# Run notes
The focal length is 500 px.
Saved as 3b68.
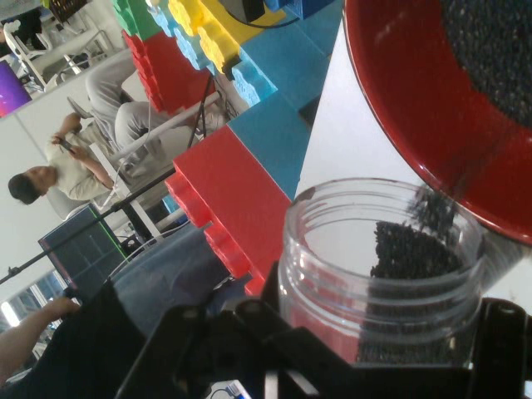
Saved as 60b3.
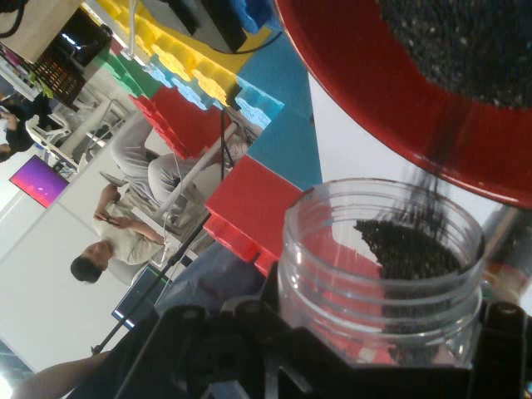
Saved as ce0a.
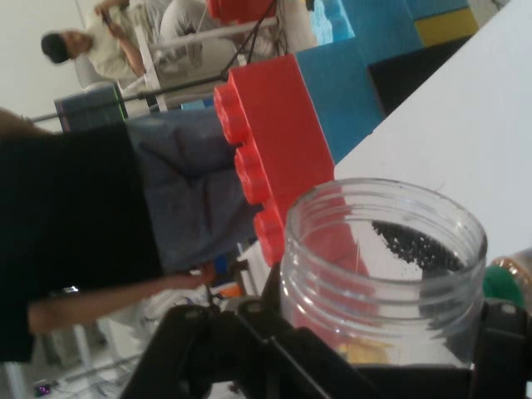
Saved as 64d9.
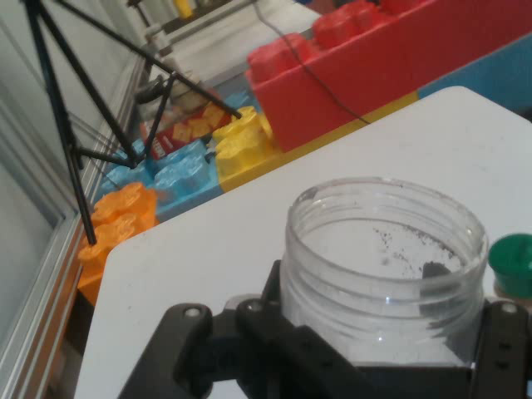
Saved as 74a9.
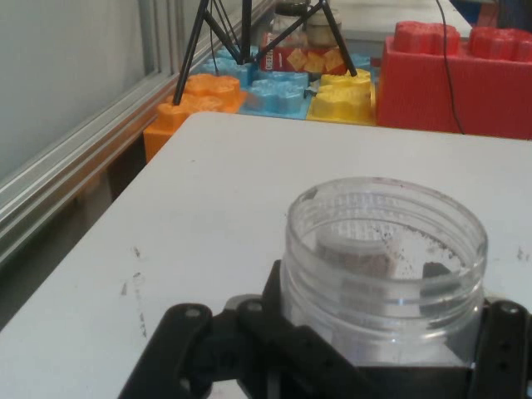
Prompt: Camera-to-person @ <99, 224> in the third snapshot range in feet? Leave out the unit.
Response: 3.5

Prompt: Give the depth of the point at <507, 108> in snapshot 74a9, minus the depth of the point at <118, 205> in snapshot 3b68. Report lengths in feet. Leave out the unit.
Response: -4.5

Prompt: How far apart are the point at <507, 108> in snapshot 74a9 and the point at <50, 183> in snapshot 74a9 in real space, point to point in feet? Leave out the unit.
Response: 2.6

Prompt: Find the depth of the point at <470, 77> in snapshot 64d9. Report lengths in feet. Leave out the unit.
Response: 3.3

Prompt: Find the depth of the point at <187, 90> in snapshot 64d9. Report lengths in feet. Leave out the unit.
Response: 3.7

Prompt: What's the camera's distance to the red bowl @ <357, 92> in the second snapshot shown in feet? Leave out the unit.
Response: 0.8

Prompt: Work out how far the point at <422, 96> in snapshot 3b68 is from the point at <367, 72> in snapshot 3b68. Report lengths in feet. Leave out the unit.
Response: 0.1

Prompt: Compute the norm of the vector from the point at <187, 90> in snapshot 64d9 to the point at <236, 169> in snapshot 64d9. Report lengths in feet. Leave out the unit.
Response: 0.8

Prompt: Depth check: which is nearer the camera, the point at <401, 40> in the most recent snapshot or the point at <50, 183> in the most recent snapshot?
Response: point at <50, 183> in the most recent snapshot

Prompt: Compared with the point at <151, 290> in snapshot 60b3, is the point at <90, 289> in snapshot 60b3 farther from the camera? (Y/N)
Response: Y

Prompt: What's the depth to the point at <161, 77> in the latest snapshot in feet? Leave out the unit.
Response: 3.5

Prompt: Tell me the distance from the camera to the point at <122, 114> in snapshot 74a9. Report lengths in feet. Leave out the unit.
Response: 2.9

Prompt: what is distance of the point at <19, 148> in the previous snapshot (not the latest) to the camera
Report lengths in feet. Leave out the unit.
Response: 3.2

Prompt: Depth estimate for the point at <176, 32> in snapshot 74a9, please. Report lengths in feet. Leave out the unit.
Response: 3.5

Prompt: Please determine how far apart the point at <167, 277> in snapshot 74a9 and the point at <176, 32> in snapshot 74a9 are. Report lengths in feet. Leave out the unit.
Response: 2.5

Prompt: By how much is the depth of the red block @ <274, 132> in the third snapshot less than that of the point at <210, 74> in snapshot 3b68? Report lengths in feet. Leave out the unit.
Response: 4.4

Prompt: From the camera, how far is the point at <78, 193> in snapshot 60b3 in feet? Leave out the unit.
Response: 10.6

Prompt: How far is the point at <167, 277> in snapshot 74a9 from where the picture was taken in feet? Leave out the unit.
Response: 1.5

